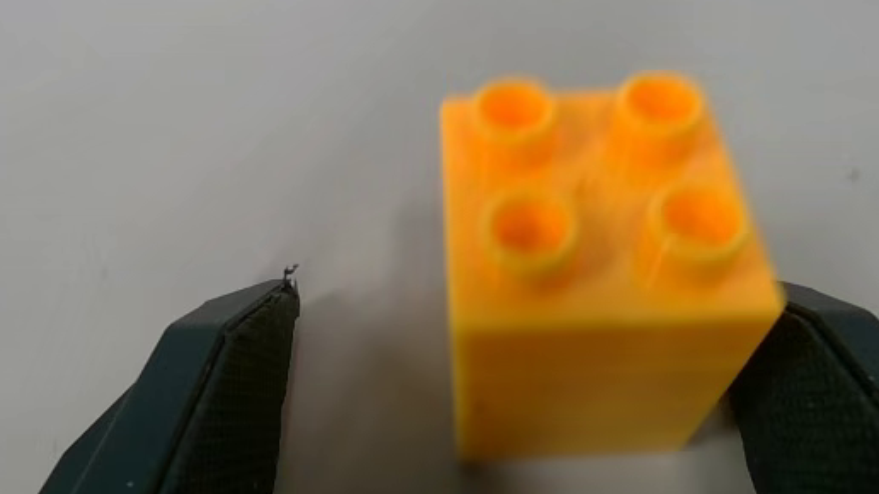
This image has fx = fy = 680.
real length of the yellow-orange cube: 1.9 inches.
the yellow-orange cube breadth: 1.3 inches.
